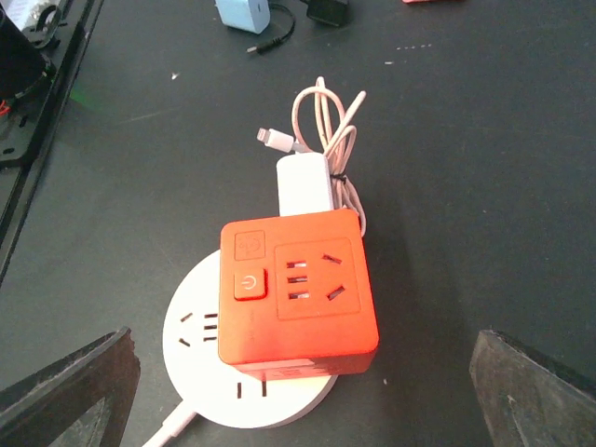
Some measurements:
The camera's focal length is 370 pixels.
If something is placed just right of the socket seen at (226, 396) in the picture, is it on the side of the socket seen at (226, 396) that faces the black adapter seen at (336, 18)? yes
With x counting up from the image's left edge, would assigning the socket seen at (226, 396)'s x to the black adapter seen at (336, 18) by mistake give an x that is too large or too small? too small
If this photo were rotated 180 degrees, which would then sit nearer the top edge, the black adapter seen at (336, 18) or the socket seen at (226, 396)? the socket
